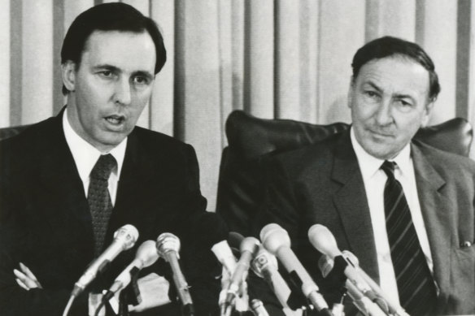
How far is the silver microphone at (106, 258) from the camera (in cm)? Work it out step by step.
Edges: (136, 227), (71, 293)
Real span across the view ≈ 13.9 cm
Span in the image = √((136 − 71)² + (293 − 227)²) = 93 px
Focal length ≈ 1760 px
Distance = focal length × real span / span in the image = 1760 × 13.9 / 93 = 263.1 cm
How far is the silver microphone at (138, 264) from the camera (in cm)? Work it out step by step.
Edges: (156, 244), (104, 295)
Real span across the view ≈ 11.1 cm
Span in the image = √((156 − 104)² + (295 − 244)²) = 73 px
Distance = focal length × real span / span in the image = 1760 × 11.1 / 73 = 267.6 cm
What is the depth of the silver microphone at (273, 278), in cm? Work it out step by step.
Edges: (252, 262), (289, 308)
Real span across the view ≈ 9.0 cm
Span in the image = √((289 − 252)² + (308 − 262)²) = 59 px
Distance = focal length × real span / span in the image = 1760 × 9.0 / 59 = 268.5 cm
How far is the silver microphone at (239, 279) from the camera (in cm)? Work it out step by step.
Edges: (252, 237), (228, 315)
Real span across the view ≈ 12.4 cm
Span in the image = √((252 − 228)² + (315 − 237)²) = 82 px
Distance = focal length × real span / span in the image = 1760 × 12.4 / 82 = 266.1 cm
